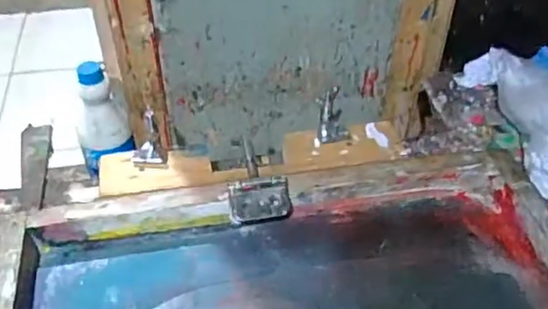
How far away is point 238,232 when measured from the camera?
2.070ft

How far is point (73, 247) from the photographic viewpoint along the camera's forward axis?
61.1 cm

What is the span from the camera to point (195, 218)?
61.3cm

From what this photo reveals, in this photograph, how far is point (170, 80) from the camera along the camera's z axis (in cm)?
74.8

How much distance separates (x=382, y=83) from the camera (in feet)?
2.647

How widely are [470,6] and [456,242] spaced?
49.3 centimetres

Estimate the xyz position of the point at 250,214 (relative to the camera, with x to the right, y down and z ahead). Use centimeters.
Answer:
(-2.4, 6.0, 59.9)

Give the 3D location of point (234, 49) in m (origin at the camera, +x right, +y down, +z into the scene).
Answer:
(-0.049, -0.126, 0.734)

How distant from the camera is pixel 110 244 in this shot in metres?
0.614

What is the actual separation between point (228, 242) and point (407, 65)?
351mm

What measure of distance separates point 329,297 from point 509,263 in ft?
0.612

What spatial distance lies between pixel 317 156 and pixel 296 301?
0.175 m

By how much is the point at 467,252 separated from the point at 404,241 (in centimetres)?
6.3

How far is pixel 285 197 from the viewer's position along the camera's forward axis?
0.605 metres

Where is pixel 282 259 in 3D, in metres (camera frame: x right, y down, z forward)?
(0.008, 0.106, 0.604)

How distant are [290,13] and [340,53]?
0.091m

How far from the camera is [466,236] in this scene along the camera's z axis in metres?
0.625

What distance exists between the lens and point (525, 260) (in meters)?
0.601
